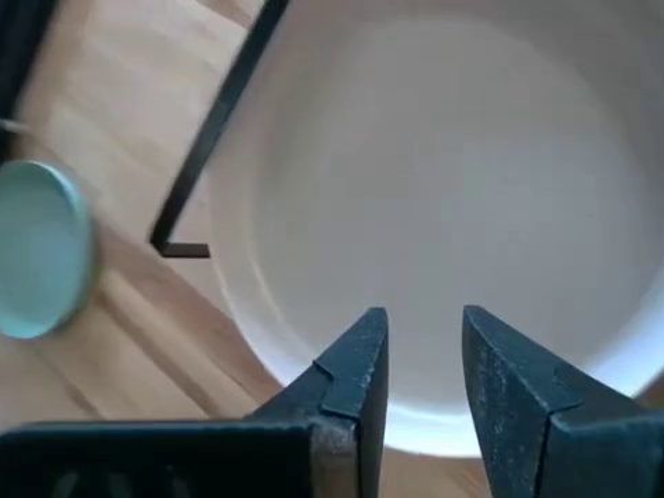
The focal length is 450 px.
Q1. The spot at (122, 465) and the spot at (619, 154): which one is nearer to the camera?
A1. The spot at (122, 465).

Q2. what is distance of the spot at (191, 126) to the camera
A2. 43.6 centimeters.

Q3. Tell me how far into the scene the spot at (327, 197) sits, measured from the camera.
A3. 19.6 centimeters.

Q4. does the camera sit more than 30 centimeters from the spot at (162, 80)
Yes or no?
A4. Yes.

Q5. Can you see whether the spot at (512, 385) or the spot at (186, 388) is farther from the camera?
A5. The spot at (186, 388).

